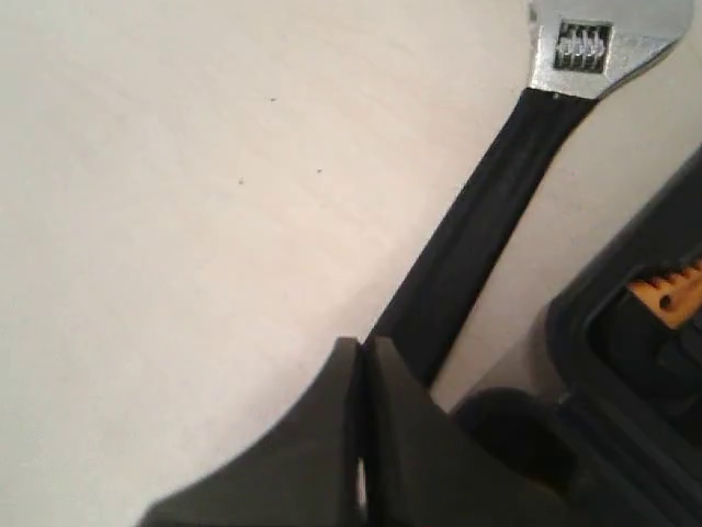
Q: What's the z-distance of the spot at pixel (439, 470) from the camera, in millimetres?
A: 67 mm
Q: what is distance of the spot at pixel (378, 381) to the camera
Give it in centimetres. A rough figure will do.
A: 9 cm
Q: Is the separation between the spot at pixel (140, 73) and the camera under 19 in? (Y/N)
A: Y
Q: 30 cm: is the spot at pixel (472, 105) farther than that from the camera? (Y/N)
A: N
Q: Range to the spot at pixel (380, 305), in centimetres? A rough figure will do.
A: 18 cm
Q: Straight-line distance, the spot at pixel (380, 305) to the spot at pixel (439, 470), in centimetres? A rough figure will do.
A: 11 cm
